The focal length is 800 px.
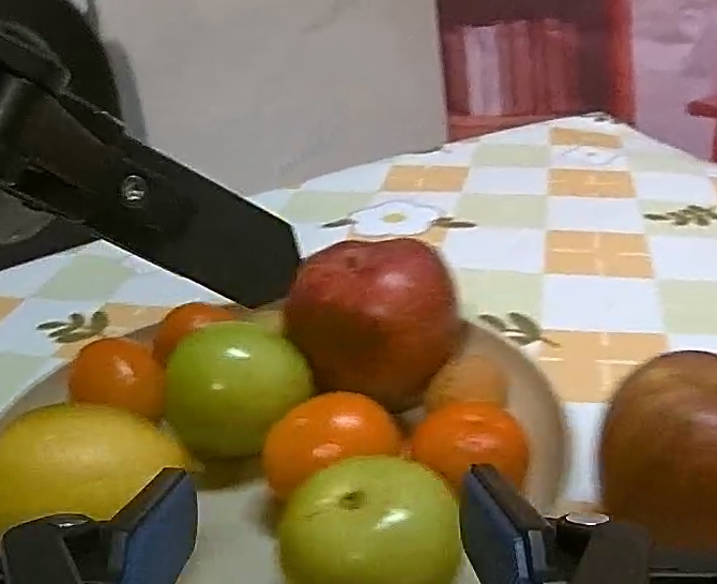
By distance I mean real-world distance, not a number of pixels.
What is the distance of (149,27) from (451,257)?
3.340 ft

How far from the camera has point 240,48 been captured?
1.227 m

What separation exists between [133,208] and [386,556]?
0.322ft

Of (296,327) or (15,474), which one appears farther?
(296,327)

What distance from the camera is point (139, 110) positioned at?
1.322 meters

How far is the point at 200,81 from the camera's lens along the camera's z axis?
1.268 metres

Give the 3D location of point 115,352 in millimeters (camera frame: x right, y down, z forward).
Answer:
(-87, 22, 278)

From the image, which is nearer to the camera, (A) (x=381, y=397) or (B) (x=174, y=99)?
(A) (x=381, y=397)

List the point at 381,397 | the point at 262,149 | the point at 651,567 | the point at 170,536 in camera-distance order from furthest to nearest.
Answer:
the point at 262,149
the point at 381,397
the point at 170,536
the point at 651,567

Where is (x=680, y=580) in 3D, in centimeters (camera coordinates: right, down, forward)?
(3.9, 3.5, 8.7)

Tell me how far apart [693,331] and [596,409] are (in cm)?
7.6

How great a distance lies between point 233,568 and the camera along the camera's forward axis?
223 mm

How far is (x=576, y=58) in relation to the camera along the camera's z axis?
801mm

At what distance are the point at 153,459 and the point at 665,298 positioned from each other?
0.248 m

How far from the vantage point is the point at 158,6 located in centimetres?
122.8

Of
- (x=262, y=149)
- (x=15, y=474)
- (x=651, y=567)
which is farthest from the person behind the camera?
(x=262, y=149)

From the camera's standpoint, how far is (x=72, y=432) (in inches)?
7.84

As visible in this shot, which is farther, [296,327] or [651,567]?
[296,327]

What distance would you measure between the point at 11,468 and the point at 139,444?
0.035 meters

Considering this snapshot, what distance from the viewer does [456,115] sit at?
868 millimetres

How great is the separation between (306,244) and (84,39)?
88.4 cm

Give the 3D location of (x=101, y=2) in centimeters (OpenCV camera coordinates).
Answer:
(-43.4, -49.2, 124.5)

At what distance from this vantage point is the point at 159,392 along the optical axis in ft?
0.879
